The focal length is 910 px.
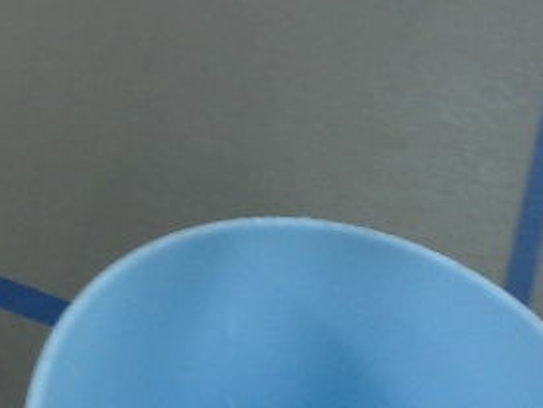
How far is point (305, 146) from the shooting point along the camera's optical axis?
0.346m

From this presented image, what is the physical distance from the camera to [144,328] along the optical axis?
0.167m

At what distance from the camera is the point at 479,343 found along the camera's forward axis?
173mm

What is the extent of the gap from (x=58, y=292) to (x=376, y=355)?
0.162m

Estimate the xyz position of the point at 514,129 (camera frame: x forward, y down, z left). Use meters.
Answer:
(0.360, -0.029, -0.094)

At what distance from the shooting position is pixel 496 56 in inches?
14.73

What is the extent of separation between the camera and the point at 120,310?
6.46 inches

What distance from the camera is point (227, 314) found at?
173 millimetres

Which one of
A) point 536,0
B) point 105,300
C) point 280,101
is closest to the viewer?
point 105,300

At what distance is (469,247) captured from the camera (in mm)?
335

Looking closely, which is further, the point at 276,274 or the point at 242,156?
the point at 242,156

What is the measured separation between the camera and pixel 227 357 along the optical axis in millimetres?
174

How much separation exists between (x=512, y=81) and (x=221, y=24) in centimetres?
11.9

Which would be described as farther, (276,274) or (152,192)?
(152,192)

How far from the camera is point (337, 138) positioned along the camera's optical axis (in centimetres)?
34.9

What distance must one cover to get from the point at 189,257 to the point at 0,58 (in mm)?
211

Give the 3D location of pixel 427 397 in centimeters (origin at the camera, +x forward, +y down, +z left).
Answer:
(17.6, 3.6, -2.9)

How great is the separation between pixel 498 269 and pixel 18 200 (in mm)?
173

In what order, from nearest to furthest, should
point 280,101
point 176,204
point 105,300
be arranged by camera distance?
point 105,300 → point 176,204 → point 280,101

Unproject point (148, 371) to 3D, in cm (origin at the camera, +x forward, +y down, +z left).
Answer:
(16.8, 3.0, 2.3)

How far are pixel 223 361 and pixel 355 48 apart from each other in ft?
0.722

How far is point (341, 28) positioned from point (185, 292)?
224mm
